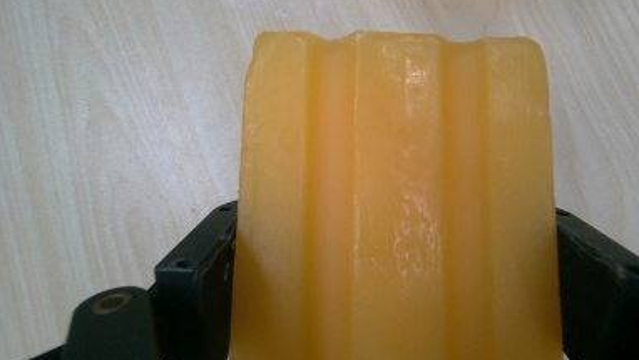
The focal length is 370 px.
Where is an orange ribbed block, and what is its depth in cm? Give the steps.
Pixel: (397, 280)
Opposite edges: (240, 212), (552, 212)
Span in the image = 552 - 240 = 312 px
Real span ≈ 6.7 cm
Depth = focal length × real span / span in the image = 370 × 6.7 / 312 = 7.9 cm
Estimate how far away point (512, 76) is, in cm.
8.1
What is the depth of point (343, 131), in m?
0.08
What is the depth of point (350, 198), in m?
0.08
